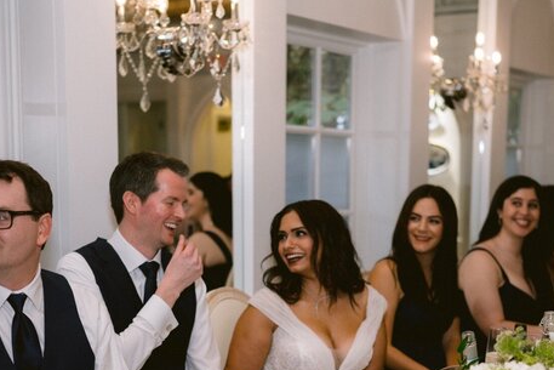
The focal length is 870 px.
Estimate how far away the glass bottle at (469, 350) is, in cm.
230.1
